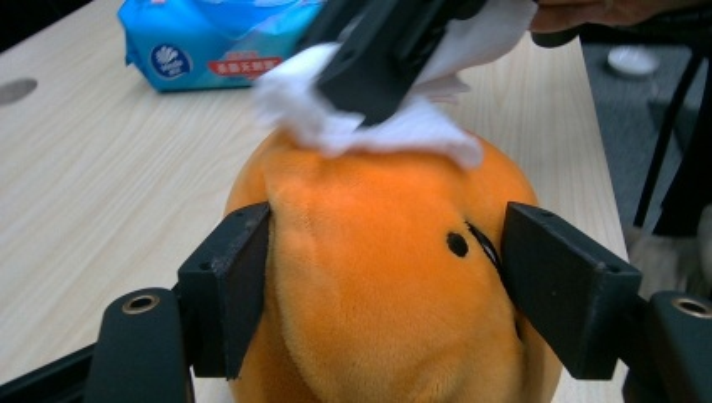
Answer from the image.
The wipe at <395, 133> is how far from the camera?
Answer:
3.8 inches
Is the surface at <420, 173> more distant from the camera than 2 inches? Yes or no?
Answer:
yes
What's the distance to the surface at <514, 32> from the camera position?
Answer:
4.4 inches
Which one is closer to the lens, the surface at <427, 376> or the surface at <42, 113>, in this image?
Answer:
the surface at <427, 376>
Depth to the surface at <308, 197>, please.
Answer:
3.3 inches
